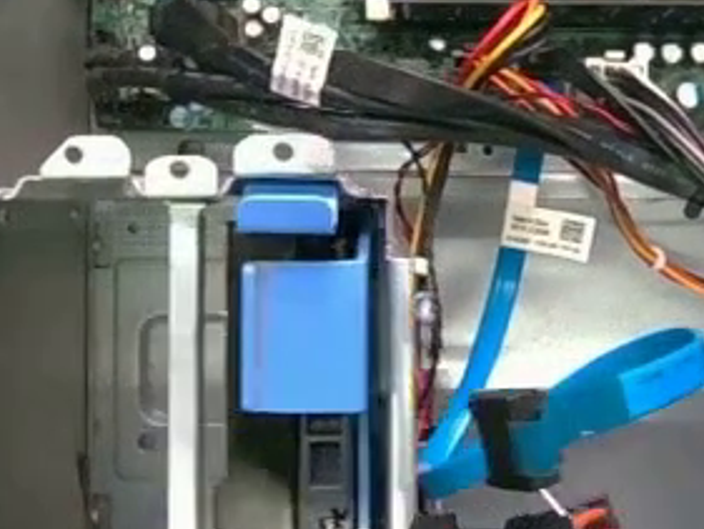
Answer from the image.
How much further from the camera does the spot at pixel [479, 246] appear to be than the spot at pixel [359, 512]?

roughly 0.141 meters

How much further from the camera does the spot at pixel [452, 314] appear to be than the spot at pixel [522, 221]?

roughly 0.055 meters

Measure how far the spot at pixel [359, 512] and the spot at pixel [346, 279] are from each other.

roughly 0.043 meters

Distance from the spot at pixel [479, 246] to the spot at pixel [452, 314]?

roughly 0.024 meters

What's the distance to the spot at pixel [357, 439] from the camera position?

roughly 0.183 meters

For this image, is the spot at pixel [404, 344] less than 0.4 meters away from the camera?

yes

